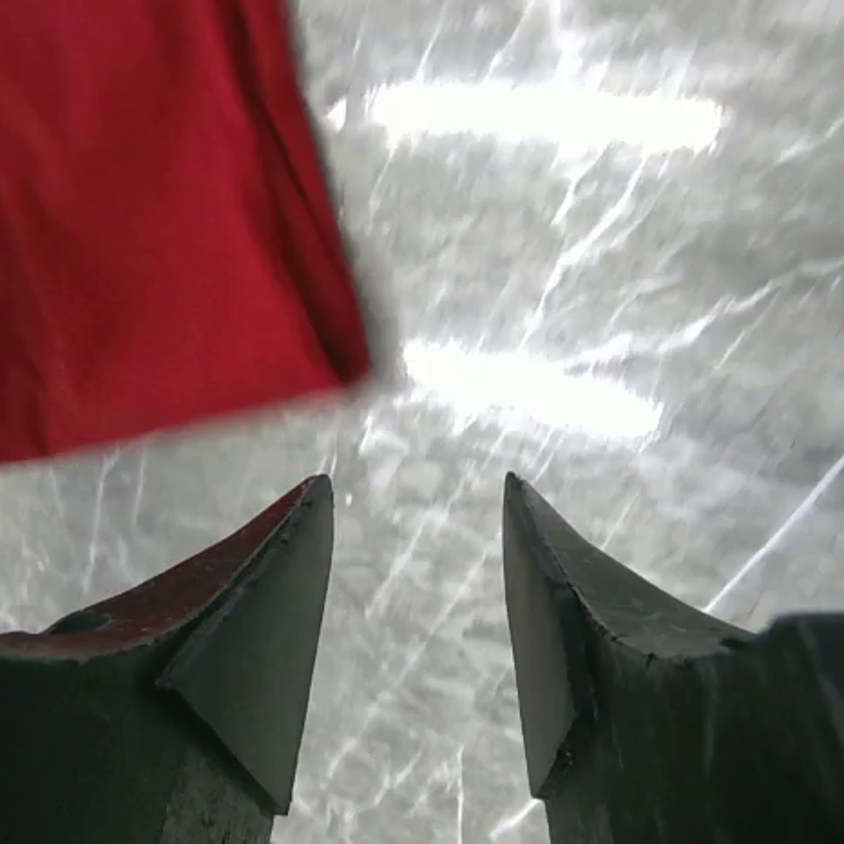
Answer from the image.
(1) How far is the red cloth at pixel column 82, row 151 displaced sideways from the gripper fingers (centimeters)? Answer in a sentence.
Solution: Lining my fingers up with the red cloth at pixel column 82, row 151 takes a sideways move of 14.2 cm to the left.
(2) find the forward offset of the red cloth at pixel column 82, row 151 from the fingertips along the gripper's axis
Give it in centimeters. Answer in a sentence.
Solution: Depth-wise, along the approach, the red cloth at pixel column 82, row 151 lies in front of the fingers by 18.1 cm.
